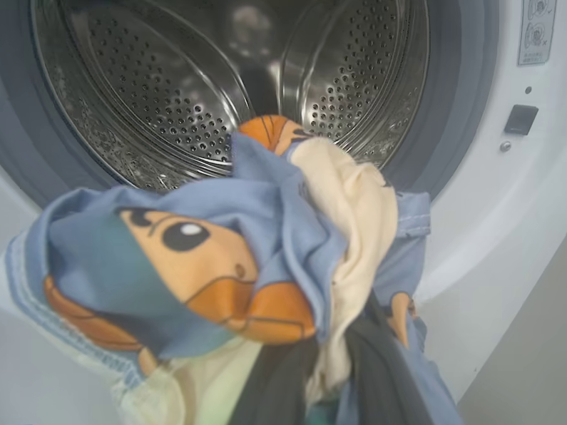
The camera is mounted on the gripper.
**What distance is the steel drum seen at x=225, y=67 from the camera at (inches)? Tell me briefly.**
Maybe 20.6 in.

